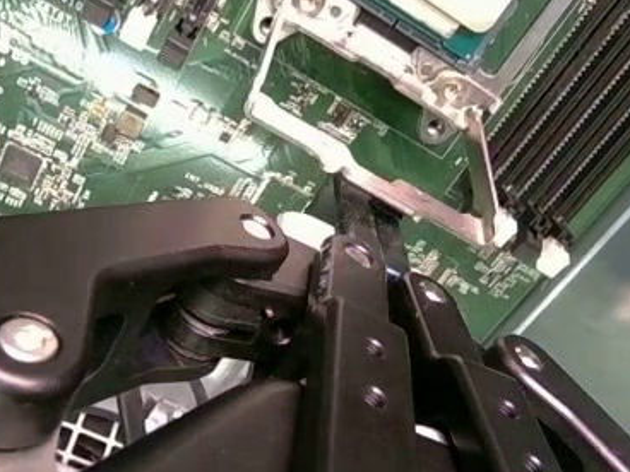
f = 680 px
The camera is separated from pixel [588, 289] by 8.3 in.
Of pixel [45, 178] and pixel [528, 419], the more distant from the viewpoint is pixel [45, 178].
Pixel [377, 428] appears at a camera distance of 3.1 in.
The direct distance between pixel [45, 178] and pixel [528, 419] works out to 6.4 in.
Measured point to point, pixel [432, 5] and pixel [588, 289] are 3.9 in apart.
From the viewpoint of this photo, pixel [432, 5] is 7.0 in away.
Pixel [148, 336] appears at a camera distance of 4.1 in.
